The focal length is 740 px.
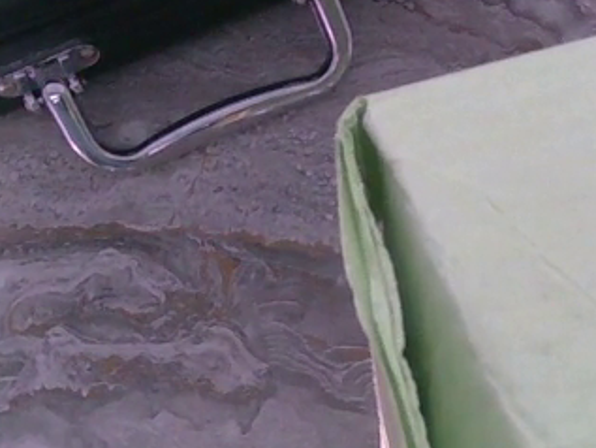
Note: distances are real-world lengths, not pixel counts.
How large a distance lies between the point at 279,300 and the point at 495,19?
5.26 inches

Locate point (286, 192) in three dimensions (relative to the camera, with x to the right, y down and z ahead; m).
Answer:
(-0.003, -0.011, 0.269)

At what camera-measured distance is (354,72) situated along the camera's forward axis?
0.280m

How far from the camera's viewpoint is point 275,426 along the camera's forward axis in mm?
243

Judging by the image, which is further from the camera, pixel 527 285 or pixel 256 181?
pixel 256 181

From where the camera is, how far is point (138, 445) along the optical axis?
0.249 m

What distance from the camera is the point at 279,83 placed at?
272 millimetres

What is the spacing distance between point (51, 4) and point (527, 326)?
0.717 ft

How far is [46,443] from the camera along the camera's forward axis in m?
0.254

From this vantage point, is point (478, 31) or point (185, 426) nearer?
point (185, 426)

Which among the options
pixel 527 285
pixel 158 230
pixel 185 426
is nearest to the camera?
pixel 527 285

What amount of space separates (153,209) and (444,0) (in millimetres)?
134

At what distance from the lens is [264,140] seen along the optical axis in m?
0.277

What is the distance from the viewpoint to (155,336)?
26.0cm

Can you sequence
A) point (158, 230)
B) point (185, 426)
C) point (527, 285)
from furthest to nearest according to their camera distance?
1. point (158, 230)
2. point (185, 426)
3. point (527, 285)

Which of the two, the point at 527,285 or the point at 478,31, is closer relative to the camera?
the point at 527,285

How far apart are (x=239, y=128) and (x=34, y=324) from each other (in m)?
0.098

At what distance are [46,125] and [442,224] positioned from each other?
24.9 cm

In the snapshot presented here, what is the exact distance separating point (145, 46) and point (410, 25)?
9.7cm

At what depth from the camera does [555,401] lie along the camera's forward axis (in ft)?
0.185

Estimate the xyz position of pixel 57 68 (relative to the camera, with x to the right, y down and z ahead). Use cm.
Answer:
(-7.8, -5.0, 26.3)

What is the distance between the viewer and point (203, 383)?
9.92 inches

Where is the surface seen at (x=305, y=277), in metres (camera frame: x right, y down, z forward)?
(0.003, 0.019, 0.258)
